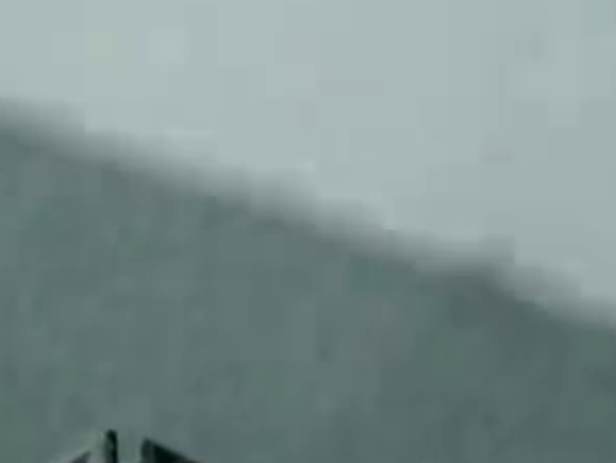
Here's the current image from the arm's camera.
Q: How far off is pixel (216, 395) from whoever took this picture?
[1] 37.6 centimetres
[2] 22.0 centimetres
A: 1
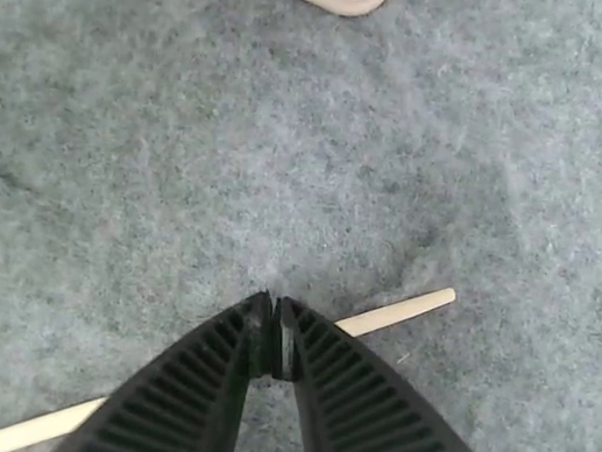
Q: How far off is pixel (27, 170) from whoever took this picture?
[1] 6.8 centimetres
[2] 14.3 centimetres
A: 2
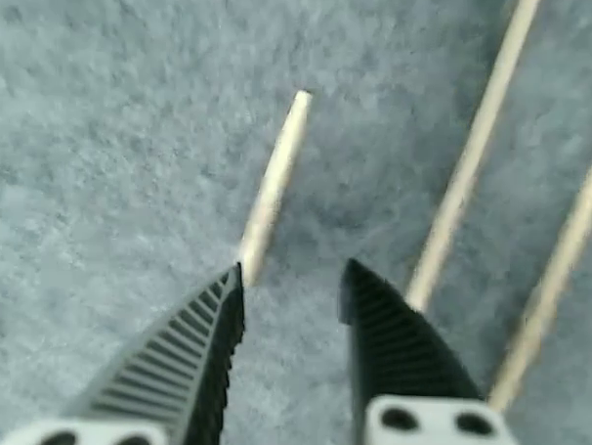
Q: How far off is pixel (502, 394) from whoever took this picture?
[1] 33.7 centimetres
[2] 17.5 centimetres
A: 2
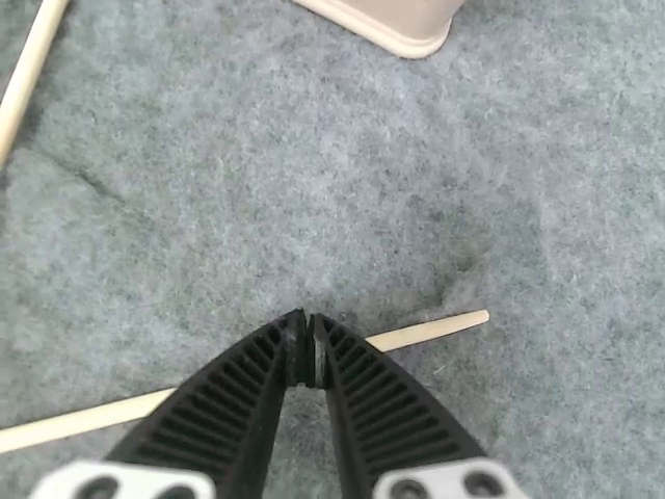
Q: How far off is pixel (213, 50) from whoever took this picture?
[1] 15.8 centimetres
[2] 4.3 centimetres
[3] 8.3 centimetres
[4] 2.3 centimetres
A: 1
